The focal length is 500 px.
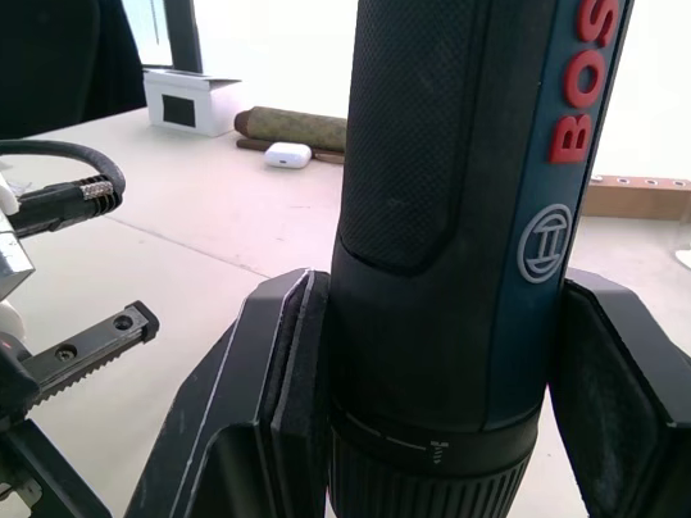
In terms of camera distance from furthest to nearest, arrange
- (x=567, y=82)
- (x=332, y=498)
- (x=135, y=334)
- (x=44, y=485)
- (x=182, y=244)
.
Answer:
(x=182, y=244) → (x=135, y=334) → (x=44, y=485) → (x=332, y=498) → (x=567, y=82)

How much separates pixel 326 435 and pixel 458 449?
20mm

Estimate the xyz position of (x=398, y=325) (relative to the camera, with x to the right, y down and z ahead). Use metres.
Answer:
(0.007, 0.009, 0.072)

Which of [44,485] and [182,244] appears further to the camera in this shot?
[182,244]

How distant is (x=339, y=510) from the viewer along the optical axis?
0.309 feet

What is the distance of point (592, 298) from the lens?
0.07 m

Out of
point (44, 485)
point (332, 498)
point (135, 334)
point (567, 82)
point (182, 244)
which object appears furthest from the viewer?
point (182, 244)

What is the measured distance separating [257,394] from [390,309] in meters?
0.02

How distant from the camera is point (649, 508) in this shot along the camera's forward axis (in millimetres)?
60

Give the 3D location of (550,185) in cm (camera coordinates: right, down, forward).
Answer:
(2.6, -0.9, 6.4)

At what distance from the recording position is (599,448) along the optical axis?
6.7cm

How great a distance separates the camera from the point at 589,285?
0.251 ft

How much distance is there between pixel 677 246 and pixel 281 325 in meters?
0.51

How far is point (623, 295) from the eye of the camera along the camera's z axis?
74 millimetres

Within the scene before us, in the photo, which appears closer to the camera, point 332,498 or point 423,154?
point 423,154

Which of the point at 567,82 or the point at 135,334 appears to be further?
the point at 135,334

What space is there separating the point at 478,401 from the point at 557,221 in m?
0.03

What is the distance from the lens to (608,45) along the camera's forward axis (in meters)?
0.06

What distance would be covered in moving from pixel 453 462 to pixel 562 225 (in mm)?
39

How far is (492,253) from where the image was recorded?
0.07m

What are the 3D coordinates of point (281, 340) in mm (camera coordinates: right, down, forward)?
(-9, 11, 71)

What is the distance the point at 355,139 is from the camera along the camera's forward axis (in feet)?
0.23
